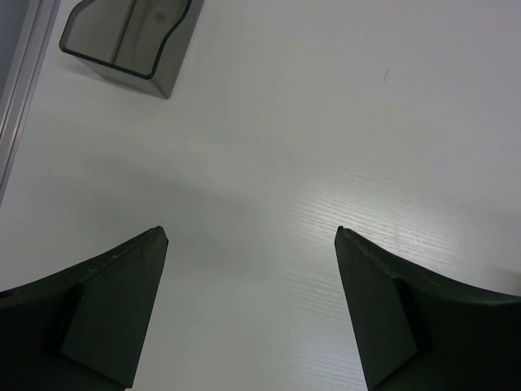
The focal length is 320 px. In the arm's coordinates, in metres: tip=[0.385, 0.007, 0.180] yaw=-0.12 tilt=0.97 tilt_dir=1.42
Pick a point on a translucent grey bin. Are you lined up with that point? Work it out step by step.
Translucent grey bin: pixel (133, 42)
Where the gripper would land if it went straight down: (248, 230)
Error right in the image ≈ -0.115 m
Error up in the image ≈ 0.189 m
Image right, in the arm's axes = (cos(yaw), sin(yaw)) = (cos(-0.12), sin(-0.12)) = (0.993, -0.120)
Image up, in the arm's axes = (-sin(yaw), cos(yaw)) = (0.120, 0.993)
Move = error right × image right + error up × image up = -0.115 × (0.993, -0.120) + 0.189 × (0.120, 0.993) = (-0.092, 0.201) m
Target = tip + move = (0.385, 0.007) + (-0.092, 0.201) = (0.293, 0.208) m
Distance to move = √((-0.092)² + 0.201²) = 0.221 m
Lined up (within 0.02 m)? 0.221 ≥ 0.02, so no
